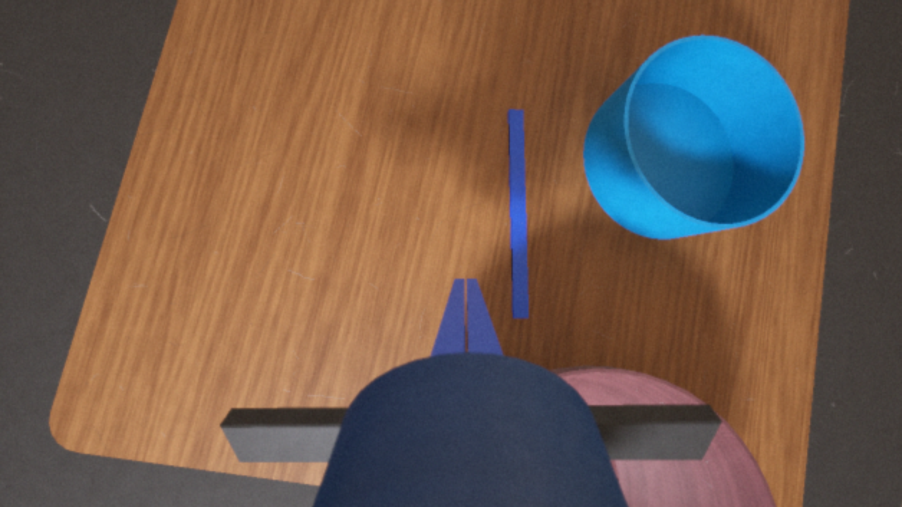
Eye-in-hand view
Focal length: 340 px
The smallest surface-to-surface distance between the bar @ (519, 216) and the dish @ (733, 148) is 0.041 m.
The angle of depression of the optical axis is 83°.
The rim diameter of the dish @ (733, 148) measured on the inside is 0.103 m.
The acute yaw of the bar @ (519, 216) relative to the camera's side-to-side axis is 89°.
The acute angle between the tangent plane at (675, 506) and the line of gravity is 38°.
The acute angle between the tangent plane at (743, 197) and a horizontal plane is 90°.
